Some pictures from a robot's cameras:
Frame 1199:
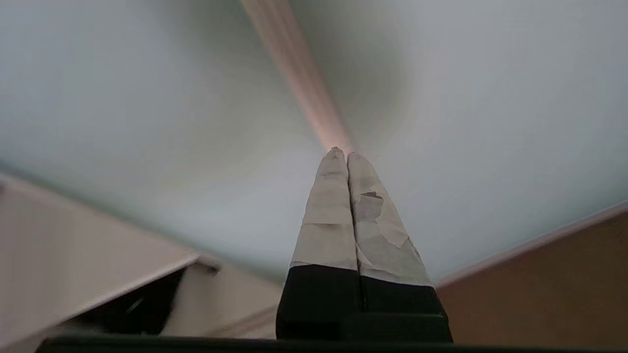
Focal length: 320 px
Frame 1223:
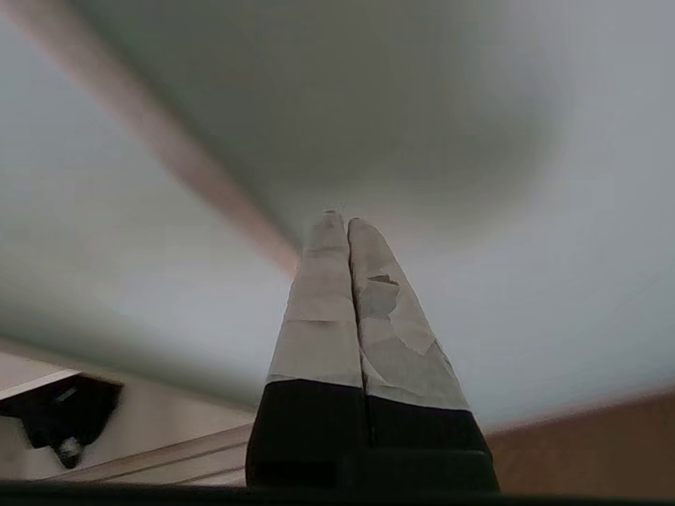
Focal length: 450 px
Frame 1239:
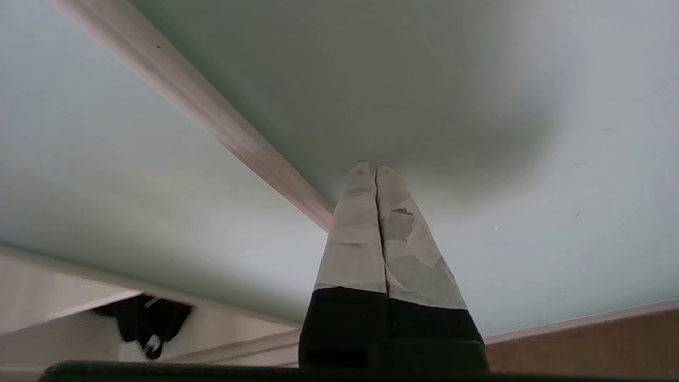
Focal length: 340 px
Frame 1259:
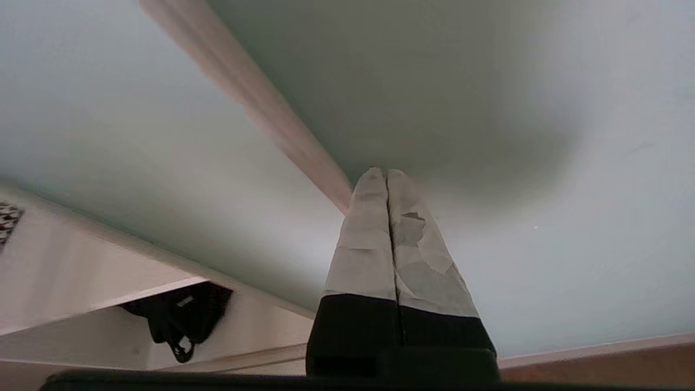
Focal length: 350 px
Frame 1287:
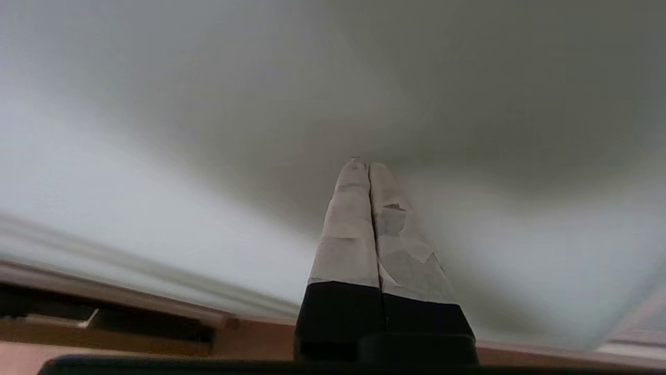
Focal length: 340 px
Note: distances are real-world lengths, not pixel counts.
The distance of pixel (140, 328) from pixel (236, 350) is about 26.9cm.
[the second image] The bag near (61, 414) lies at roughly 87.4cm from the camera.
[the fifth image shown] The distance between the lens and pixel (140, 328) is 89.7cm.
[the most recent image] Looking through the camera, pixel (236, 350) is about 98.5cm away.
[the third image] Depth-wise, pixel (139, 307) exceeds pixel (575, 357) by 21.0cm.
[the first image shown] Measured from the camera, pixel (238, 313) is 90.7cm away.
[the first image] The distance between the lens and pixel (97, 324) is 86.1cm.
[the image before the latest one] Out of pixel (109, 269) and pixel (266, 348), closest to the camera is pixel (109, 269).
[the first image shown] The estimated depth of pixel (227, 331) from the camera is 87.6cm.
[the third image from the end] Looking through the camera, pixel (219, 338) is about 86.3cm away.
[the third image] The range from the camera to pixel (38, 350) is 79.9cm.
